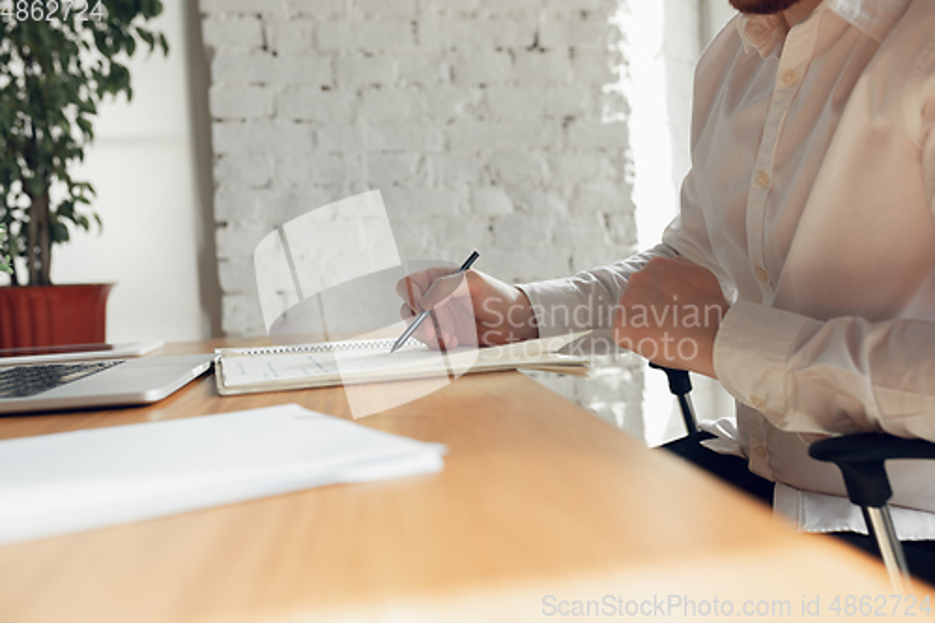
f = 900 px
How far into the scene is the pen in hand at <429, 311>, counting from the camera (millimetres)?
I'd estimate 842 mm.
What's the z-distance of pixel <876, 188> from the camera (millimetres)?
Approximately 688 mm.
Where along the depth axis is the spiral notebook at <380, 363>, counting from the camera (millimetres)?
It's about 725 mm away.
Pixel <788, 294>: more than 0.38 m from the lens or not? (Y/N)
Y
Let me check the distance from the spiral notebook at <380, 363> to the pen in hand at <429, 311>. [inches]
Around 5.1 in, point to point.
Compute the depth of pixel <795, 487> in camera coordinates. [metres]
The depth is 0.751 m.
